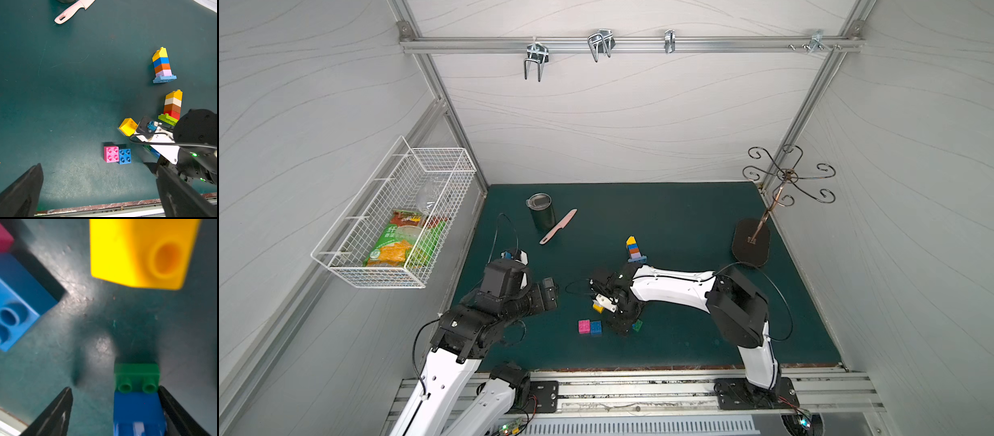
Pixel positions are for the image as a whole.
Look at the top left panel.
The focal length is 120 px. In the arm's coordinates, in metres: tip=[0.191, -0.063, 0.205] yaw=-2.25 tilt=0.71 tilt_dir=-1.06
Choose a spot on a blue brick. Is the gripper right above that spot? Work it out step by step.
Blue brick: at (125, 156)
Spot straight below the gripper: (74, 145)
Offset right in the picture: about 0.121 m
Offset up in the picture: about -0.027 m
Picture right, in the arm's axes = (cos(yaw), sin(yaw)) = (cos(-2.25), sin(-2.25)) = (-0.628, -0.778)
Picture up, in the arm's axes = (-sin(yaw), cos(yaw)) = (0.778, -0.628)
Move = offset right * picture right + offset up * picture up = 0.121 * (-0.628, -0.778) + (-0.027) * (0.778, -0.628) = (-0.097, -0.077) m
Target = tip + move = (0.191, -0.063) + (-0.097, -0.077) = (0.094, -0.140) m
Distance to move = sqrt((-0.097)^2 + (-0.077)^2) = 0.124 m
Lined up (within 0.02 m)? 0.124 >= 0.02, so no
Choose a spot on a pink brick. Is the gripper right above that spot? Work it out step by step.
Pink brick: at (111, 153)
Spot straight below the gripper: (74, 145)
Offset right in the picture: about 0.085 m
Offset up in the picture: about -0.020 m
Picture right, in the arm's axes = (cos(yaw), sin(yaw)) = (cos(-2.25), sin(-2.25)) = (-0.628, -0.778)
Picture up, in the arm's axes = (-sin(yaw), cos(yaw)) = (0.778, -0.628)
Move = offset right * picture right + offset up * picture up = 0.085 * (-0.628, -0.778) + (-0.020) * (0.778, -0.628) = (-0.069, -0.054) m
Target = tip + move = (0.191, -0.063) + (-0.069, -0.054) = (0.122, -0.117) m
Distance to move = sqrt((-0.069)^2 + (-0.054)^2) = 0.088 m
Lined up (within 0.02 m)? 0.088 >= 0.02, so no
